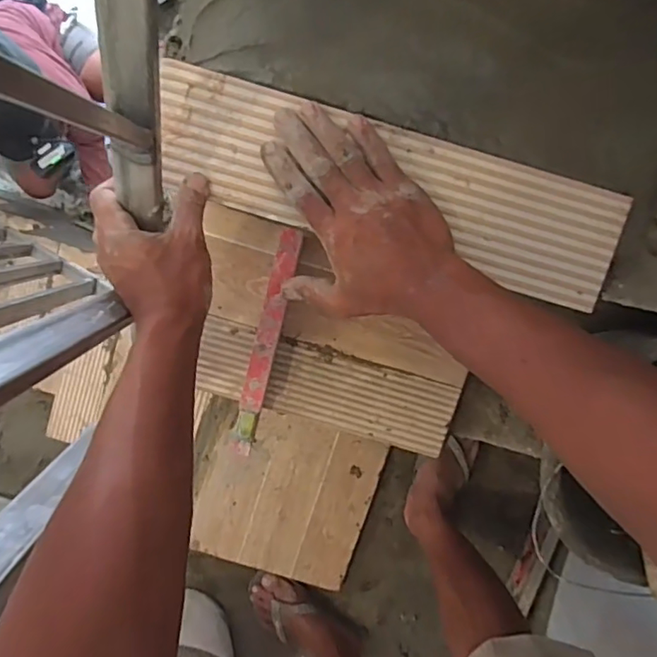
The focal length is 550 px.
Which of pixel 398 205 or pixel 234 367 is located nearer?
pixel 398 205

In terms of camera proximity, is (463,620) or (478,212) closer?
(478,212)

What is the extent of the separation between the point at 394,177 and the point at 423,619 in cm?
98.9

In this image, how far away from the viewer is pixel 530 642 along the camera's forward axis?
677 millimetres

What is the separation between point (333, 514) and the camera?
104.7cm

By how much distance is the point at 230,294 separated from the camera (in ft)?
2.296

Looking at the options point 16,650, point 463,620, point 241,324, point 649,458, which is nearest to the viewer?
point 16,650

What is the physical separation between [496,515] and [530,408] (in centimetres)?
86.3

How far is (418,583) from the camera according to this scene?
3.617 feet

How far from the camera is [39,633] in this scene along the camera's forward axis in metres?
0.247

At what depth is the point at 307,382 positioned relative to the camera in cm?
72.7

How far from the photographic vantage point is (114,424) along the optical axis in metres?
0.327

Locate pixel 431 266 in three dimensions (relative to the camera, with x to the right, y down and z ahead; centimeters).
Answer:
(7.7, -4.8, 41.1)

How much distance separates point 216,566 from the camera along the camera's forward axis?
1.138 meters

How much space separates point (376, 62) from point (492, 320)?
0.759 feet

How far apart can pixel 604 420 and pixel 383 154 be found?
247 millimetres

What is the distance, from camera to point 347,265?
42.4cm

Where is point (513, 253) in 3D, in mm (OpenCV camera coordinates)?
(155, -65, 460)

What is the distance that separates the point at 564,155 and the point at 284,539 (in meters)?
0.858

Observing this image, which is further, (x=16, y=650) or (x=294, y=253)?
(x=294, y=253)

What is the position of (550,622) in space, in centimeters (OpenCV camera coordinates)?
(39.4, 51.8, 102.4)

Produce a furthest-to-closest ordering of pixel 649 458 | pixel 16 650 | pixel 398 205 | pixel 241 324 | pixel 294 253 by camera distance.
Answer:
pixel 241 324 → pixel 294 253 → pixel 398 205 → pixel 649 458 → pixel 16 650

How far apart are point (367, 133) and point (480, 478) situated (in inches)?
34.62
